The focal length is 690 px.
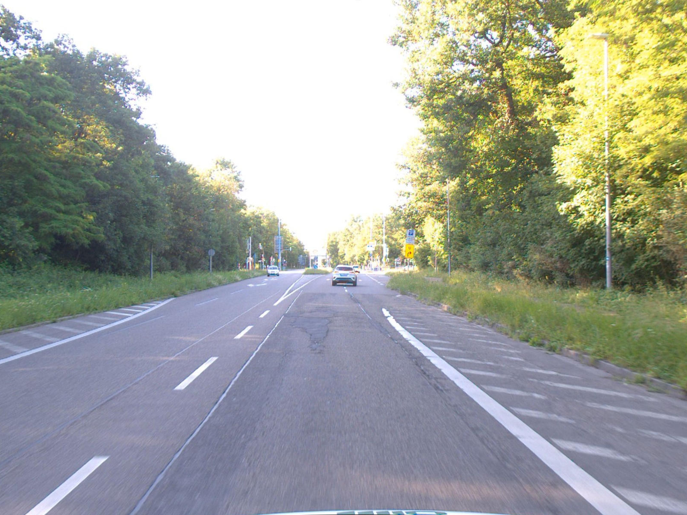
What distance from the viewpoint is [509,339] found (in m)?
15.8

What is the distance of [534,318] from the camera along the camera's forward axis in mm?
14406

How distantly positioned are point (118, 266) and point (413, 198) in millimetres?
28791

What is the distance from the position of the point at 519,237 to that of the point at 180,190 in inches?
2027

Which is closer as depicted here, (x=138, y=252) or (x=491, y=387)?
(x=491, y=387)

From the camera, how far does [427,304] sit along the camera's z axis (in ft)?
96.0

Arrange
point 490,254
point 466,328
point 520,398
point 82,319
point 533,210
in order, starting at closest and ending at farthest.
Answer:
point 520,398 → point 466,328 → point 82,319 → point 533,210 → point 490,254

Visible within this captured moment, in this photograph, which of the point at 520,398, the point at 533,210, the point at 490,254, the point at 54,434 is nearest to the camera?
the point at 54,434

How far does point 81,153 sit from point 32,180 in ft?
15.9

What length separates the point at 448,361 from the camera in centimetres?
1173

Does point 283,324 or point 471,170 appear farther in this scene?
point 471,170

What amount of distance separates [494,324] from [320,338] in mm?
5900

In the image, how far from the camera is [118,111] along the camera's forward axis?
49485 millimetres

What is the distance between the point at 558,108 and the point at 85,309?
23084mm

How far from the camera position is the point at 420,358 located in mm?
12084

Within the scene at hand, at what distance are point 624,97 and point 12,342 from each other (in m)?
19.5

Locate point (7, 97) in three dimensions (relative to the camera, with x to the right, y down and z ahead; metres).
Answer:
(-17.75, -8.05, 36.87)

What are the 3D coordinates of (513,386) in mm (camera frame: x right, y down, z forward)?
(2300, 1667, 9343)

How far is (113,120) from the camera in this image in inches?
1786

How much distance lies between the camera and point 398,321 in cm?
2028

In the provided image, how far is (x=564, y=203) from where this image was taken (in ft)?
87.1

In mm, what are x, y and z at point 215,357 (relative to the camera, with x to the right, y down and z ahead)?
(-2188, 1620, 11877)

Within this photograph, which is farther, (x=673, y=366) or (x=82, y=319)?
(x=82, y=319)
